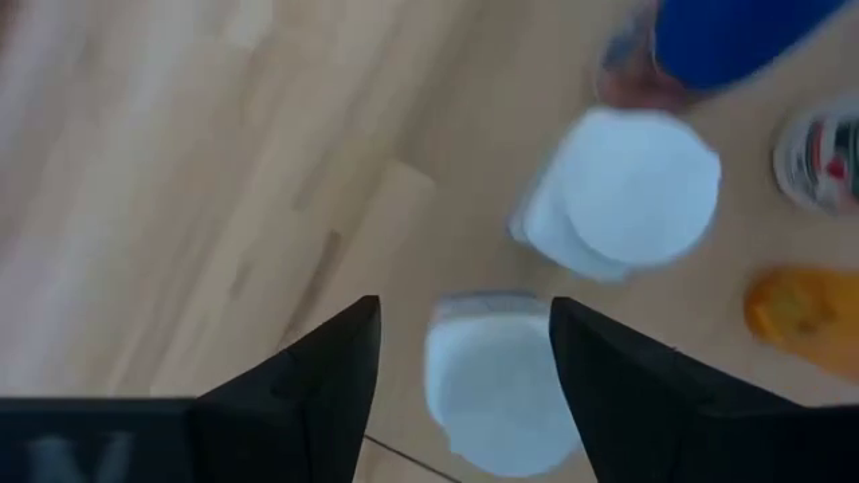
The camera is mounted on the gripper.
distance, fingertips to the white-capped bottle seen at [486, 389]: 0.02 m
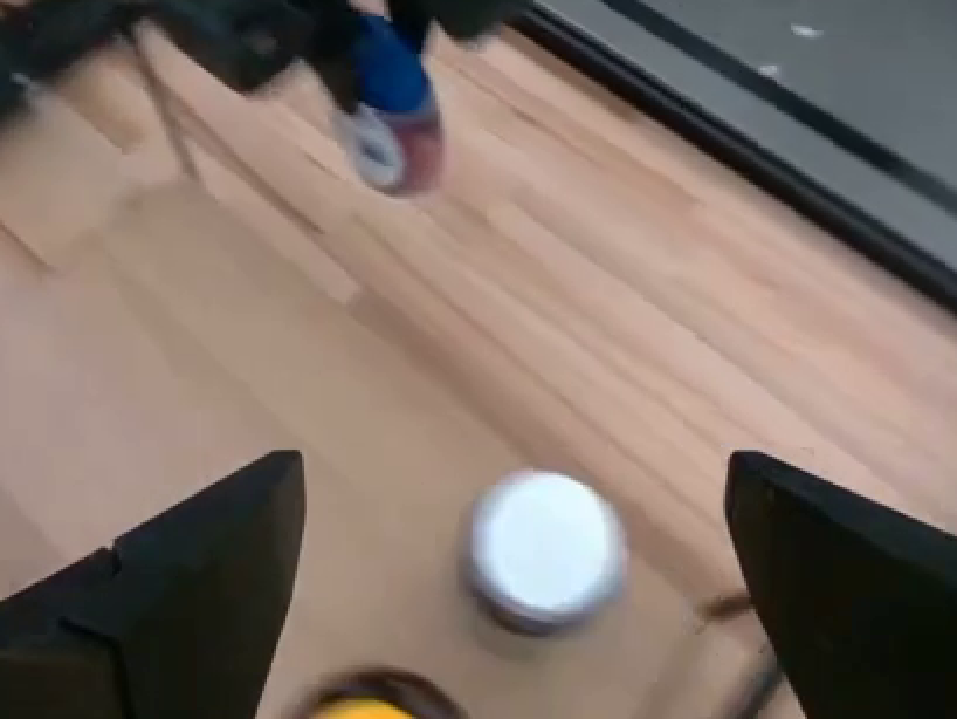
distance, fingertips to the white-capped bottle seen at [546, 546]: 0.17 m
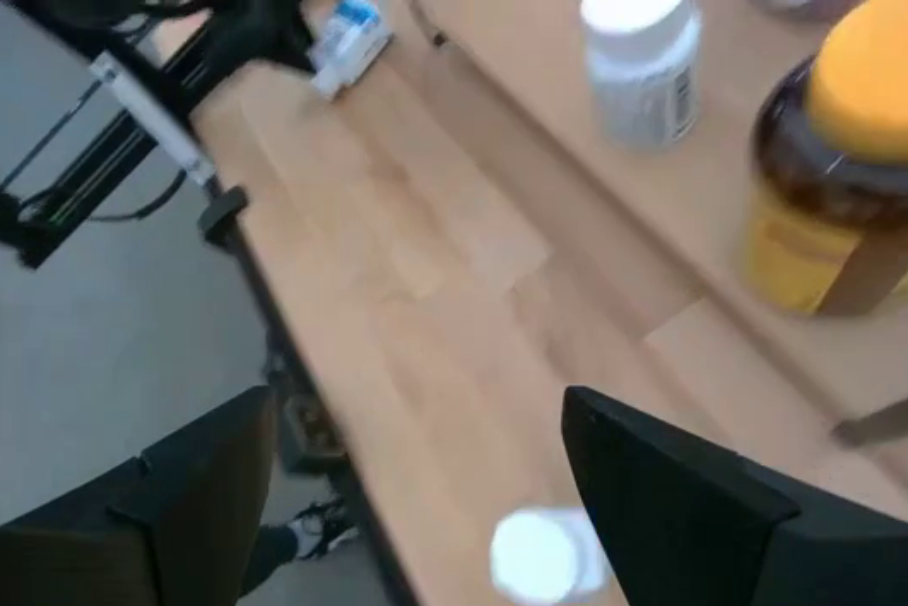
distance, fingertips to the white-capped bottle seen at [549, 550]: 0.17 m
